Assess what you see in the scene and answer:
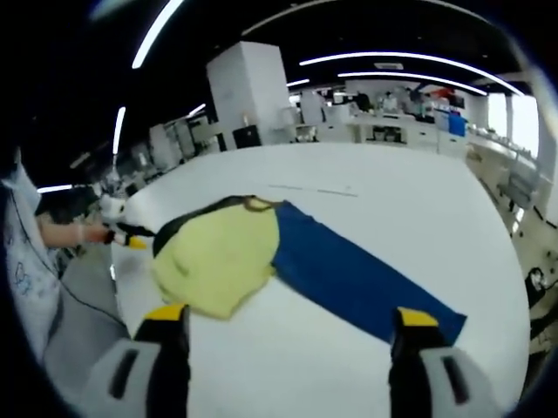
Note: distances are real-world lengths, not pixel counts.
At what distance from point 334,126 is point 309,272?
230.8 centimetres

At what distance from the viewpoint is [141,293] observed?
291 millimetres

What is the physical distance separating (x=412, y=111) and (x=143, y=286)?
6212mm

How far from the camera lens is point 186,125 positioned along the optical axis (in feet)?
15.581

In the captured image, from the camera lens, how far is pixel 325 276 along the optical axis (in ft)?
0.876

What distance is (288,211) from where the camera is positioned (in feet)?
1.422

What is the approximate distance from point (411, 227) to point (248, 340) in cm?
35.3

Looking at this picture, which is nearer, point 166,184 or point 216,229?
point 216,229

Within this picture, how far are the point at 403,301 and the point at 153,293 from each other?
17.76 inches

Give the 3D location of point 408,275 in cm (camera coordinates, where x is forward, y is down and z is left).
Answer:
(23.0, 8.0, -18.5)

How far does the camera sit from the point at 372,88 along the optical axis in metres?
4.187

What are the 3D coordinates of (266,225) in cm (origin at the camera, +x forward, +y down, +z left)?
(40.7, 0.3, 4.7)

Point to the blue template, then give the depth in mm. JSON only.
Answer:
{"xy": [349, 274], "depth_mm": 261}

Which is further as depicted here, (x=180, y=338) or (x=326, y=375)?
(x=326, y=375)

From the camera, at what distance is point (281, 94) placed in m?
2.694

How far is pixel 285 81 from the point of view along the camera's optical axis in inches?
105.50

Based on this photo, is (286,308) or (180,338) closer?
(180,338)

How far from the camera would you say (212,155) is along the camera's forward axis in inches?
62.61
